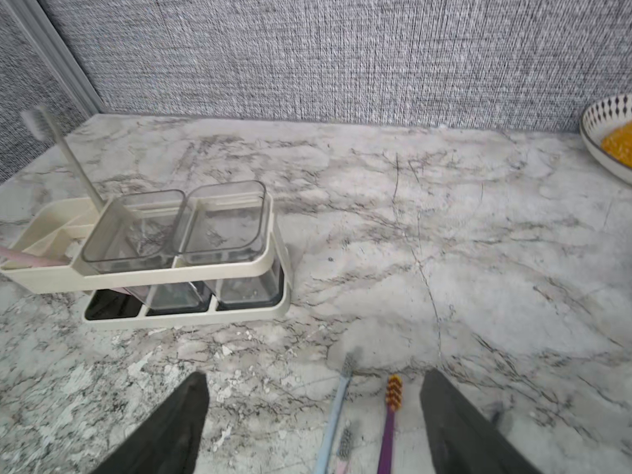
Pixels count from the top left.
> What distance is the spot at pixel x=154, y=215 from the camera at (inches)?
About 10.4 inches.
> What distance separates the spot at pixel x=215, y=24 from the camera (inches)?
About 19.4 inches.
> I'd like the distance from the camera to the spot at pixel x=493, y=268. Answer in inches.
About 12.1 inches.
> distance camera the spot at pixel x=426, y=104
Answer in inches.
About 18.2 inches.
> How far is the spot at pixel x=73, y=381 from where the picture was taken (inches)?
About 11.1 inches.
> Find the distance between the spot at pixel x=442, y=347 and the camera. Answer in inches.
About 10.3 inches.
